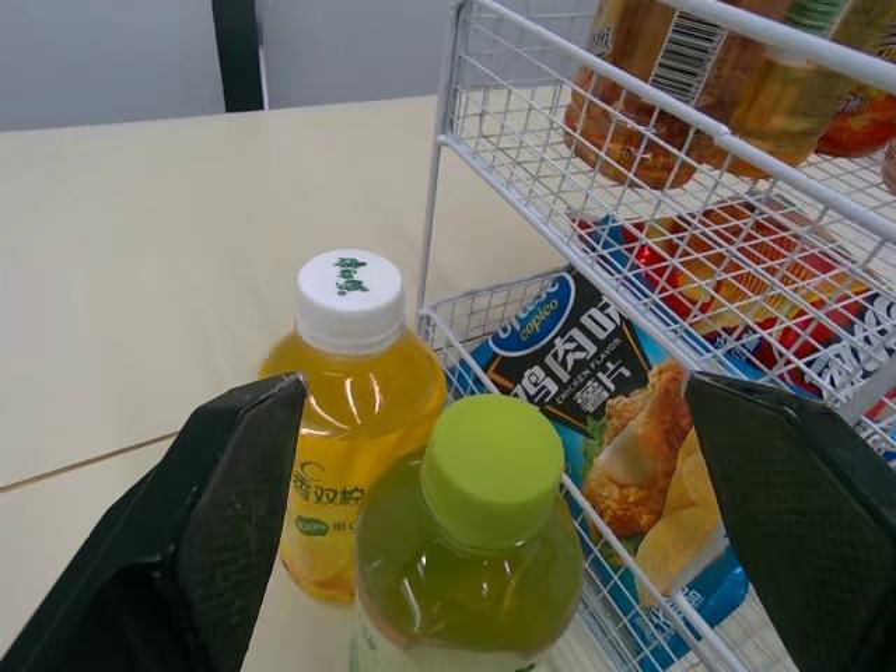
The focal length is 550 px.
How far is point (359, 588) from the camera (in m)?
0.137
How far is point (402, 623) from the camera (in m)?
0.126
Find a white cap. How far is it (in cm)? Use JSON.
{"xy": [350, 314], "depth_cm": 14.2}
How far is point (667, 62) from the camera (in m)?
0.188
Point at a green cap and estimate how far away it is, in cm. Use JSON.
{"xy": [493, 458], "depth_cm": 11.3}
